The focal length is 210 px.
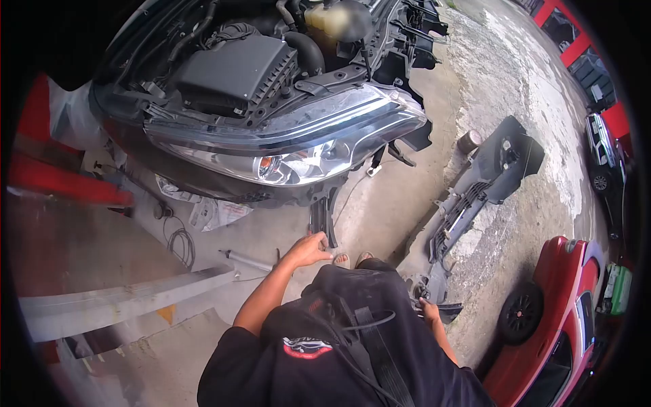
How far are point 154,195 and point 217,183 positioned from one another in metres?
1.400

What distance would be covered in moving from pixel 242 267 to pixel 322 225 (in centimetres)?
68.8

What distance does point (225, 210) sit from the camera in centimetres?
142.3

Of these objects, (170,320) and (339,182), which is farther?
(170,320)

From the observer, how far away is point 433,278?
1378mm

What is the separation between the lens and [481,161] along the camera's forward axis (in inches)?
55.34

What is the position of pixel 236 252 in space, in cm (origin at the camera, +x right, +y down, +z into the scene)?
(-64.6, 30.6, 143.8)

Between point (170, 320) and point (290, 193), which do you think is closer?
point (290, 193)

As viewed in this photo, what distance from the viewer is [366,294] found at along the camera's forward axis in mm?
413

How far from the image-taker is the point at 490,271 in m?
1.463

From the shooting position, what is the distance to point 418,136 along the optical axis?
0.588m

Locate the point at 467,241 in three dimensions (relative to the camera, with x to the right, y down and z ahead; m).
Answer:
(1.293, 0.258, 1.516)

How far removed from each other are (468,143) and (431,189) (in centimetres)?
58.7

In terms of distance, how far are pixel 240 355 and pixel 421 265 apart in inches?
54.60

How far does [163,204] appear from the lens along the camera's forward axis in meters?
1.363

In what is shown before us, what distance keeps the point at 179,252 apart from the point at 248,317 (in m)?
1.574

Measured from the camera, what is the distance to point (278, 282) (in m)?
0.461

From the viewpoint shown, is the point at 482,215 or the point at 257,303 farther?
the point at 482,215

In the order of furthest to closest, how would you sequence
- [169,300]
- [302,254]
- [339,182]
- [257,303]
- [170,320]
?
[170,320] > [339,182] > [169,300] > [302,254] > [257,303]

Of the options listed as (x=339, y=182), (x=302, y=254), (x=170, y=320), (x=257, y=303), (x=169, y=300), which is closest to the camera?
(x=257, y=303)

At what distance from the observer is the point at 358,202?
4.888 ft

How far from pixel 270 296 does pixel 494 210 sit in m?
2.103

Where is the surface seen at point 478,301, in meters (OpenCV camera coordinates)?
(1.490, 0.858, 1.435)
